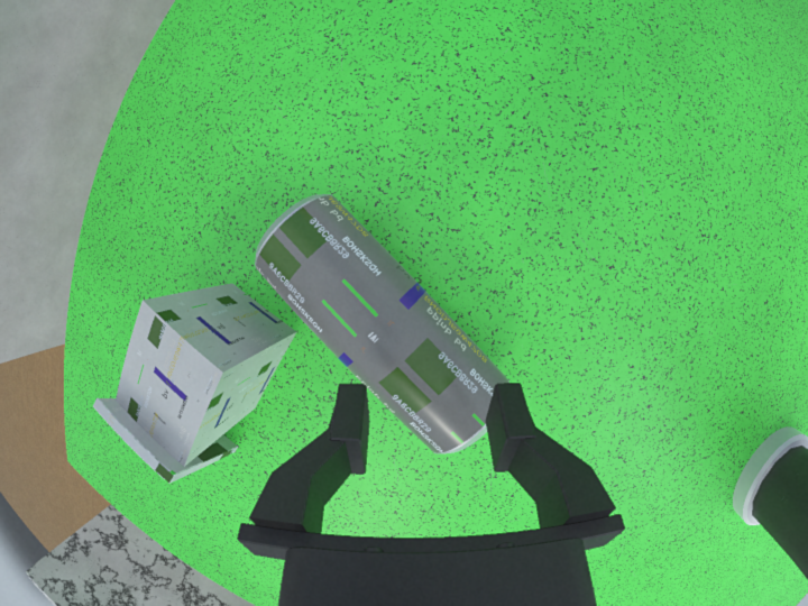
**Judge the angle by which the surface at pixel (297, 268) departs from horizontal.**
6°

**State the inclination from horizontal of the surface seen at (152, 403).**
0°

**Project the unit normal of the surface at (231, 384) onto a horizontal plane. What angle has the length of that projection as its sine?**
90°

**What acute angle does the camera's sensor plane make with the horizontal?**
11°

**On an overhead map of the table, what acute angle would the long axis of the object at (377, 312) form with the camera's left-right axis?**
46°

